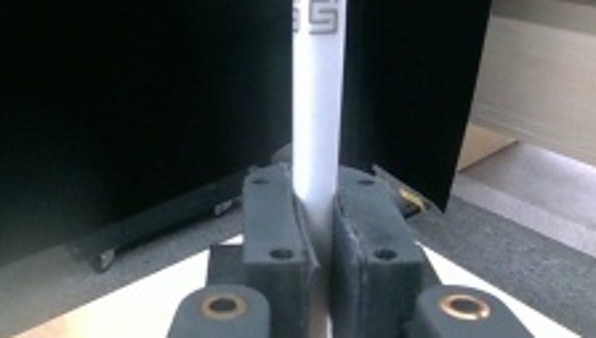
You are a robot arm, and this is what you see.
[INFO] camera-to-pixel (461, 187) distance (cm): 199
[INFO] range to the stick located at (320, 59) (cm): 9
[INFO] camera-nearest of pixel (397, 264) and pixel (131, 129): pixel (397, 264)
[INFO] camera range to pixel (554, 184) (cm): 198
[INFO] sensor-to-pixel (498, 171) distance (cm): 208
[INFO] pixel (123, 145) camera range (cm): 146
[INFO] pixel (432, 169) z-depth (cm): 157
